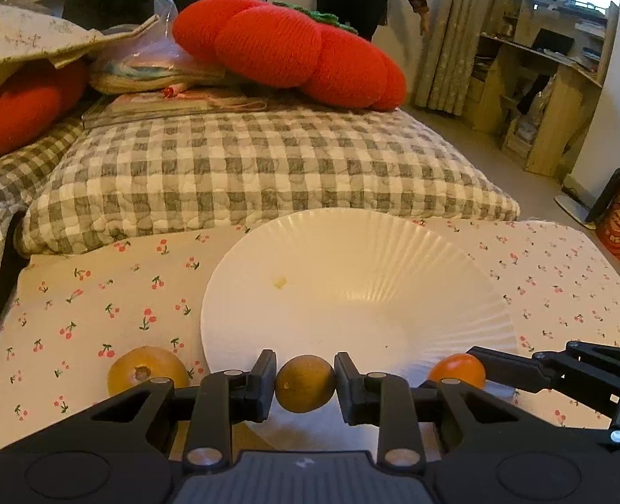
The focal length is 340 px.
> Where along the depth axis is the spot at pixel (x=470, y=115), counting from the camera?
81.0 inches
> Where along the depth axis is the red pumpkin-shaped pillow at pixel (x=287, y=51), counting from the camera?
13.6 inches
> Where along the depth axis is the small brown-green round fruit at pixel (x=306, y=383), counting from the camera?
4.8 inches
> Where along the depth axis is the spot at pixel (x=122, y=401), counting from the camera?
3.0 inches
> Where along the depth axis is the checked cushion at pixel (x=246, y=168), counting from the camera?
12.3 inches
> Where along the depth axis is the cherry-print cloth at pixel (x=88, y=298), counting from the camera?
9.2 inches
